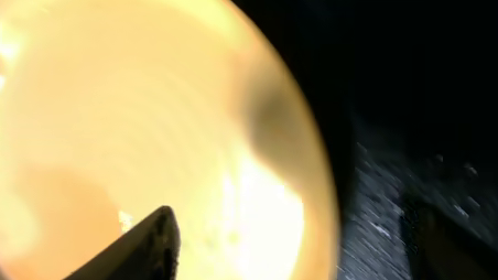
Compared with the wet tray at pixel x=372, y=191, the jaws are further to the left in the image.
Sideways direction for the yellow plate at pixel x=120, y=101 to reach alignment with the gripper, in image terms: right.
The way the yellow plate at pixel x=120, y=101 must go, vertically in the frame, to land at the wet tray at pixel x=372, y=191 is down.
